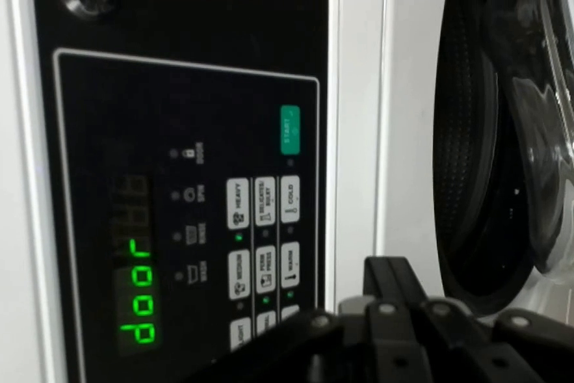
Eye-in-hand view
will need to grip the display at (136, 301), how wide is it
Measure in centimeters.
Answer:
1.5 cm.
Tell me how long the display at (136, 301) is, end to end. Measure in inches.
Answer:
3.0 in.
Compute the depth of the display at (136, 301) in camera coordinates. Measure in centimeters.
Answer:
19.9 cm.
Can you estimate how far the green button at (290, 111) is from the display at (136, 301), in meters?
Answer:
0.113 m.
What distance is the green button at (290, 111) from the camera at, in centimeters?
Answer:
23.2 cm.
